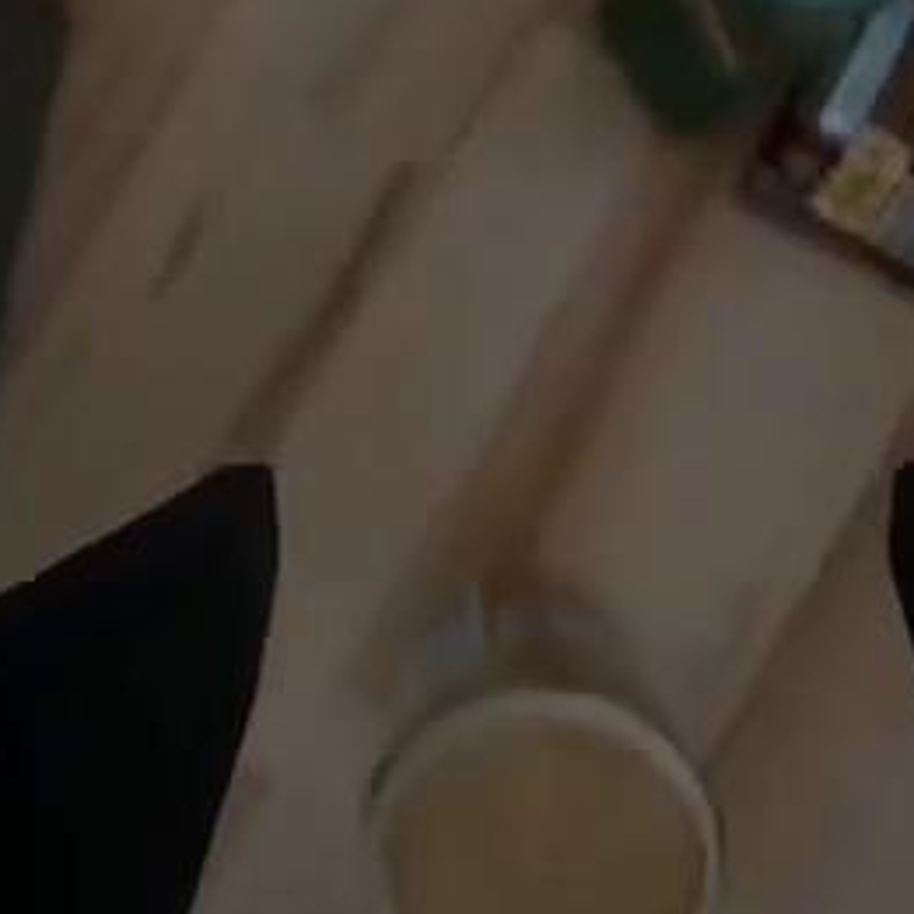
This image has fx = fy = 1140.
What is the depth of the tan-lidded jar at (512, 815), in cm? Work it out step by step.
True span ≈ 5.4 cm
Edges: (372, 815), (712, 815)
Span in pixels = 712 - 372 = 340 px
Depth = focal length · true span / span in pixels = 1140 · 5.4 / 340 = 18.1 cm
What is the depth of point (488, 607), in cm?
28.7
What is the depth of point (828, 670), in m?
0.294
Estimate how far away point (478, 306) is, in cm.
29.2
